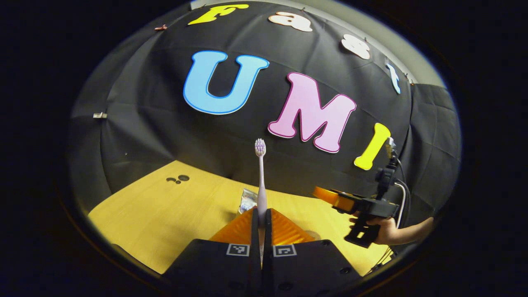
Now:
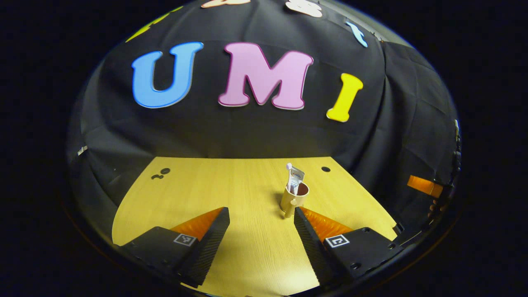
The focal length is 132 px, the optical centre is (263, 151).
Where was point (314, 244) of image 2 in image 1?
on the gripper
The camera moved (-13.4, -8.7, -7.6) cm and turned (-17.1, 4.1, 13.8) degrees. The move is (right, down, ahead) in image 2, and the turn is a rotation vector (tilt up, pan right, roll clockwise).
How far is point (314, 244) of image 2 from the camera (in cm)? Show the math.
In image 1: it moves with the camera, so can't triangulate
Depth ≈ 6.3 cm
